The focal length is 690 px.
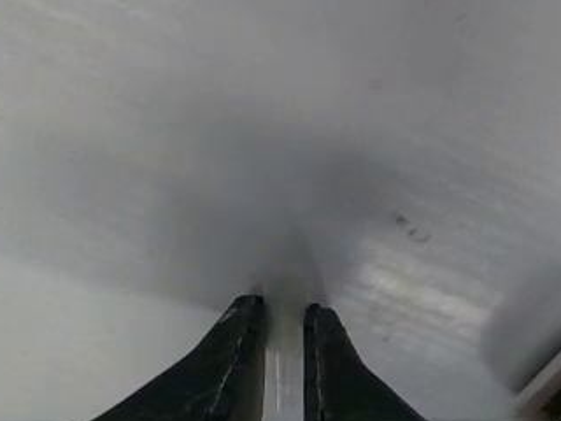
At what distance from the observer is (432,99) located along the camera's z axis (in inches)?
5.22

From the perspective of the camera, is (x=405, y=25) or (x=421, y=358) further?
(x=421, y=358)

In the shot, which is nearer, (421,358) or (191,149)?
(191,149)

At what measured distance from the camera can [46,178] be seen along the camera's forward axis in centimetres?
13.8

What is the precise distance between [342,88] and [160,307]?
0.062 meters

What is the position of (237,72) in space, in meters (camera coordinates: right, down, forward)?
(-0.008, -0.026, 0.130)

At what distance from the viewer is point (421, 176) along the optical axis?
0.139 meters

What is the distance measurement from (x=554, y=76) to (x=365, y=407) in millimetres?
80

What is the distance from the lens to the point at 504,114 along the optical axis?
0.440 feet

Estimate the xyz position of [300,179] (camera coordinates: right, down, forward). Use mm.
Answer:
(4, -6, 139)

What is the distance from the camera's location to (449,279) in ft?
0.490

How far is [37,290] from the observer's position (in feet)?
0.489

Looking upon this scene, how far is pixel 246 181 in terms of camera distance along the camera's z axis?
13.9cm

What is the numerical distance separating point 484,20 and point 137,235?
8.0 centimetres

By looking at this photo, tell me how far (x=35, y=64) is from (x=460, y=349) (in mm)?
108

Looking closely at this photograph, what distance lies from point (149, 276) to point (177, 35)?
51 millimetres

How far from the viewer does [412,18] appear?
0.126 meters

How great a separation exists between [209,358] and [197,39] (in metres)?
0.058

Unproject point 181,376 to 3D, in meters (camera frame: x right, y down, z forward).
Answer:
(-0.014, 0.024, 0.100)

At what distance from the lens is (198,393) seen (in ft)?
0.303

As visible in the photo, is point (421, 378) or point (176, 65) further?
point (421, 378)
